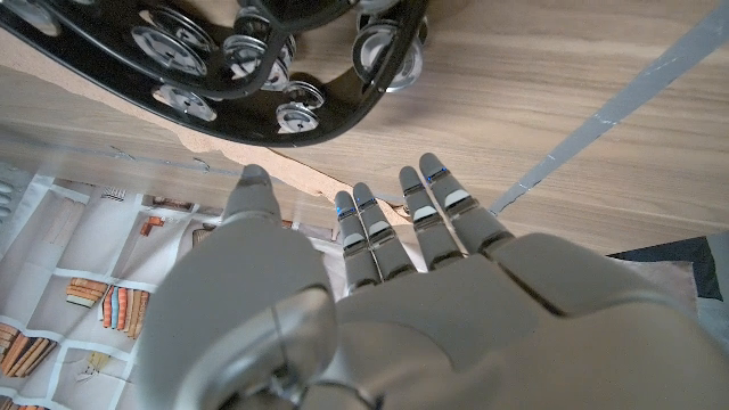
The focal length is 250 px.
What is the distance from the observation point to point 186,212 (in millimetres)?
739

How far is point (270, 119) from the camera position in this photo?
19.4 centimetres

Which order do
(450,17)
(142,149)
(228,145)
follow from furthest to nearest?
(142,149) → (228,145) → (450,17)

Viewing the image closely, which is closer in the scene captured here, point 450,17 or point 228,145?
point 450,17

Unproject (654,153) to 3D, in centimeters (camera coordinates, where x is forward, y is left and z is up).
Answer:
(19.2, -22.3, 4.1)

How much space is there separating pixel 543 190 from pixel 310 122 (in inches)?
9.99

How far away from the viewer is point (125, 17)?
0.141m

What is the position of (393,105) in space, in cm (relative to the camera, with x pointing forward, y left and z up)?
(20.1, -2.8, 7.7)

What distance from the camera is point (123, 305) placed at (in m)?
0.683

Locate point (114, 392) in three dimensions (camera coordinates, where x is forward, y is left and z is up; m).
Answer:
(0.622, 0.599, -0.407)

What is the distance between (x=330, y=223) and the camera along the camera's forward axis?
23.91 inches

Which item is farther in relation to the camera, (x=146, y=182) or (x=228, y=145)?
(x=146, y=182)

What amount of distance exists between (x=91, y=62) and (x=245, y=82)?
106 millimetres

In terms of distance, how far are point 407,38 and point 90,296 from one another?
100.5cm

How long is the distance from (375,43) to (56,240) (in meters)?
1.141

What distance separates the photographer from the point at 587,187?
250mm

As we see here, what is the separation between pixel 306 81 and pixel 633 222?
1.274ft

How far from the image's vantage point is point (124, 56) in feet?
0.463

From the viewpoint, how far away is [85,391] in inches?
25.02

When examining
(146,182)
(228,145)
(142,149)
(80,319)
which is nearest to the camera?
(228,145)

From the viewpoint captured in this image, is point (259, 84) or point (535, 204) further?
point (535, 204)

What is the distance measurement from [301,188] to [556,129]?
325 millimetres

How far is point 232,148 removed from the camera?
0.327 m
